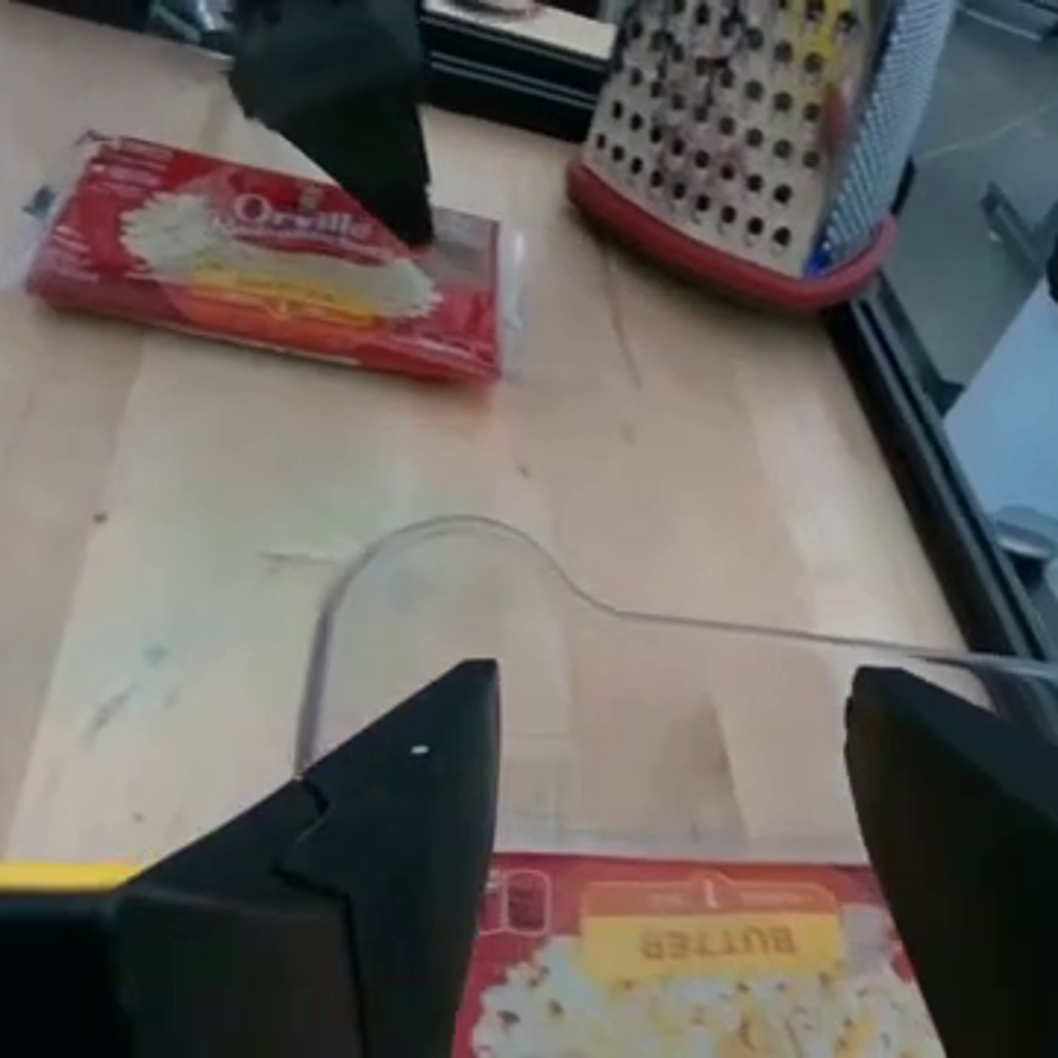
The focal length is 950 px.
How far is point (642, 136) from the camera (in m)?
0.418
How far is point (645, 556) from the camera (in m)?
0.331
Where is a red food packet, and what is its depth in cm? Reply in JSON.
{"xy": [198, 245], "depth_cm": 33.4}
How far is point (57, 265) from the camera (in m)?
0.308
